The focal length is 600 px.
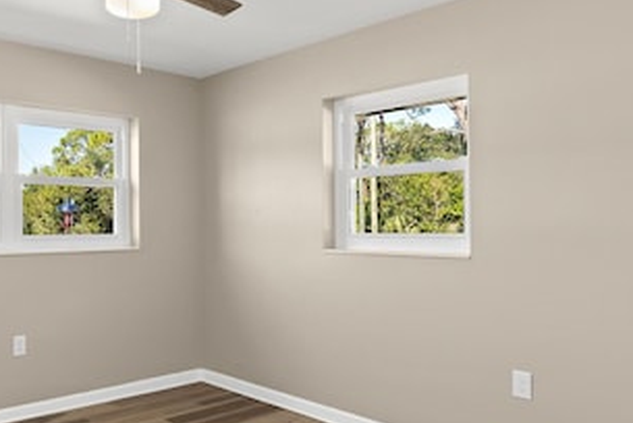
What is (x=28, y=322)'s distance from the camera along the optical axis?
11.2ft

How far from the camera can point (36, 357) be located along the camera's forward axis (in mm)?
3435

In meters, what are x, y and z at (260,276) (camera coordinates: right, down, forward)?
(-0.41, 0.46, 4.11)

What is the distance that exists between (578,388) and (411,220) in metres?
1.18

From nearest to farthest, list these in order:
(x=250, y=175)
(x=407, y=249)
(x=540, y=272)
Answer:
(x=540, y=272) < (x=407, y=249) < (x=250, y=175)

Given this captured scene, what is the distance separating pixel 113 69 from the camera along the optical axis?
13.0 feet

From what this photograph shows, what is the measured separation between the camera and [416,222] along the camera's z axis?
11.7 ft

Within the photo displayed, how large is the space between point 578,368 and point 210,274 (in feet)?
8.17

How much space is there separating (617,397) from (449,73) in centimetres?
167

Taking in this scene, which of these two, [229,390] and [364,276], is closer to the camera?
[364,276]

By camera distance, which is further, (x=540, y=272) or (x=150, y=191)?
(x=150, y=191)

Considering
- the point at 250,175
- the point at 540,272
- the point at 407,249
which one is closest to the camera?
the point at 540,272

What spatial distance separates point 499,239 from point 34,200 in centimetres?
272

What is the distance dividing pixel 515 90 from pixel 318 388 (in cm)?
202

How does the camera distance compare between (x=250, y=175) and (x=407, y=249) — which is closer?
(x=407, y=249)

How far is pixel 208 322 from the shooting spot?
445cm

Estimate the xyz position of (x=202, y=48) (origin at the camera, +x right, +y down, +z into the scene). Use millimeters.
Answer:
(-748, -1040, 3800)

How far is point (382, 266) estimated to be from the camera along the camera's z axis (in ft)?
11.5

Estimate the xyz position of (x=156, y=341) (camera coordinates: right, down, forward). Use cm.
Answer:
(-117, 94, 416)

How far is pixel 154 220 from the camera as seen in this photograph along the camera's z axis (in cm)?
419

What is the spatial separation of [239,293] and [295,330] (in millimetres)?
565

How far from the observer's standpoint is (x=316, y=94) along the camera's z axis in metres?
3.84

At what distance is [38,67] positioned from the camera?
3.53 meters
